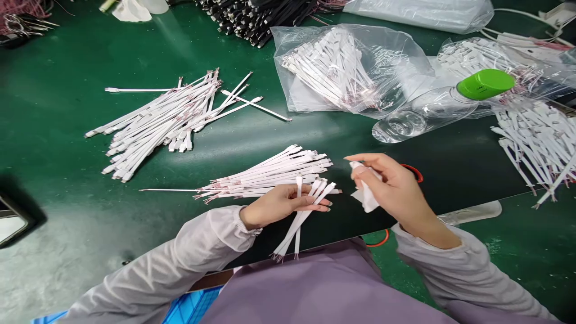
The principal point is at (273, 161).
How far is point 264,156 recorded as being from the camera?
294mm

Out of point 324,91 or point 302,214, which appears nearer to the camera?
point 302,214

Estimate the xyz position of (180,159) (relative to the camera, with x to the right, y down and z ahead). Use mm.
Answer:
(-190, -6, 290)

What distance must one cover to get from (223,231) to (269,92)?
37.7 centimetres

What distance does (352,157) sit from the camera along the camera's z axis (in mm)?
222

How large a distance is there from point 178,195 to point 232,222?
154mm

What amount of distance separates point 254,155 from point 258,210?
14.7 cm

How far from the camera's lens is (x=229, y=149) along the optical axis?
297 millimetres

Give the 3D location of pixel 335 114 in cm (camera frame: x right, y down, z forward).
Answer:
(14.7, -15.1, 34.4)

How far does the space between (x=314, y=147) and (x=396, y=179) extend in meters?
0.15

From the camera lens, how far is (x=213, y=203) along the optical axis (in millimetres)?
265

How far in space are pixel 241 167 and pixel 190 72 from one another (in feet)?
1.12

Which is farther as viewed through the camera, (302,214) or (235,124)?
(235,124)

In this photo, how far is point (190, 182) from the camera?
278 millimetres

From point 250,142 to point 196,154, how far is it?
0.12 metres

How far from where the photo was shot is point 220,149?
0.30 meters

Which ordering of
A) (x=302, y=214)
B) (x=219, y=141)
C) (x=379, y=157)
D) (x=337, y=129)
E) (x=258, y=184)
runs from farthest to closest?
(x=337, y=129) → (x=219, y=141) → (x=258, y=184) → (x=302, y=214) → (x=379, y=157)

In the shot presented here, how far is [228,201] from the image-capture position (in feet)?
0.87

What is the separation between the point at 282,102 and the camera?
335mm

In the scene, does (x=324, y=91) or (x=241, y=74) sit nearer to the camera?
(x=324, y=91)

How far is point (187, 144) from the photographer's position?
293 millimetres

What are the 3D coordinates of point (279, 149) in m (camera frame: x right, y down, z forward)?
(0.011, -0.035, 0.298)

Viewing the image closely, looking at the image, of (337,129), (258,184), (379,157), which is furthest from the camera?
(337,129)
